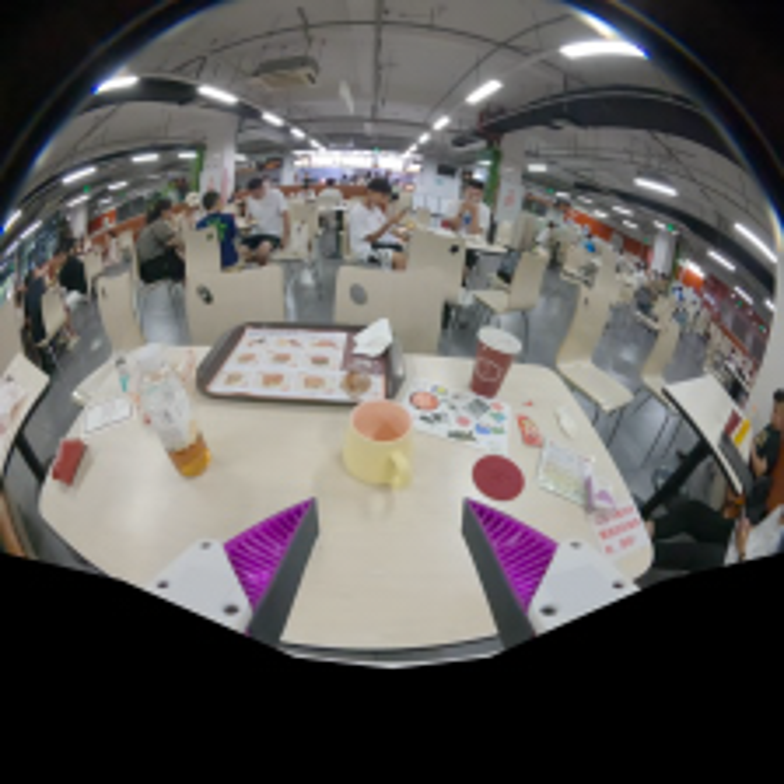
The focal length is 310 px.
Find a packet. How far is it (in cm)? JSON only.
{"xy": [617, 526], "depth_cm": 36.8}
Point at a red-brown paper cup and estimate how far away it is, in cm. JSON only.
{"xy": [495, 362], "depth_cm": 55.7}
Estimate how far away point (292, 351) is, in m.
0.657
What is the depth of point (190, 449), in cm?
35.4
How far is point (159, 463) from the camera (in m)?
0.381
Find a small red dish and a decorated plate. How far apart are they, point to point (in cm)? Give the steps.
Small red dish: pixel (498, 477), depth ≈ 44.9 cm
Decorated plate: pixel (442, 407), depth ≈ 57.5 cm
Offset in the image plane ≈ 12.8 cm
Depth offset = 57.5 - 44.9 = 12.6 cm
Distance = √(offset in the image plane² + depth offset²) = √(12.8² + 12.6²) = 18.0 cm
